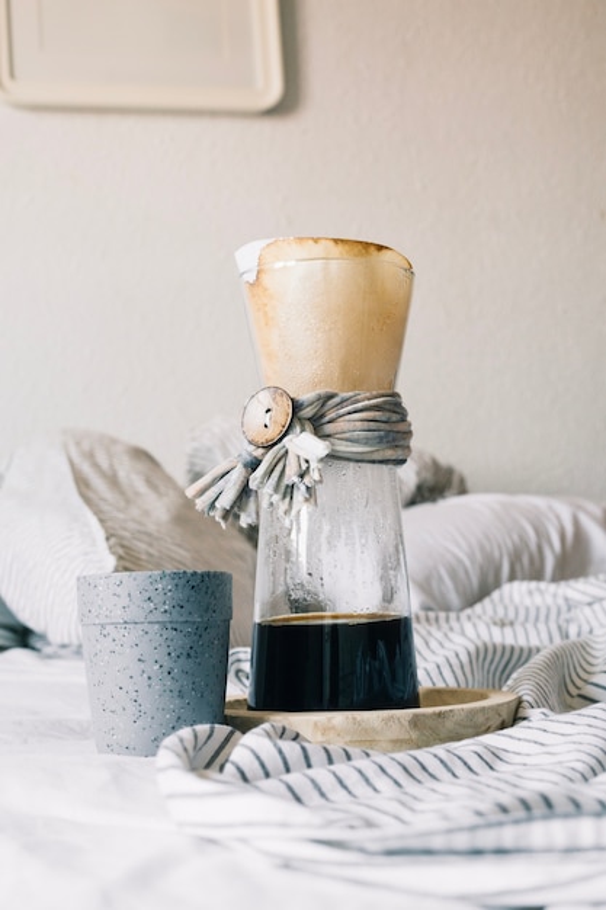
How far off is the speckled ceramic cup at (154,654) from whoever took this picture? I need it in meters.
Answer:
0.835 meters.
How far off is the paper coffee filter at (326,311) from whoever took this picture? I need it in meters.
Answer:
0.868 meters.
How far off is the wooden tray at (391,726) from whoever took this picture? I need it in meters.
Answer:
0.805 meters.
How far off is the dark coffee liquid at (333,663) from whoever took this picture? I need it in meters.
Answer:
0.844 meters.
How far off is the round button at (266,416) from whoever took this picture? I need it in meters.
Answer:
0.864 meters.
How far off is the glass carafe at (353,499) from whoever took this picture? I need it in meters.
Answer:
0.871 meters.
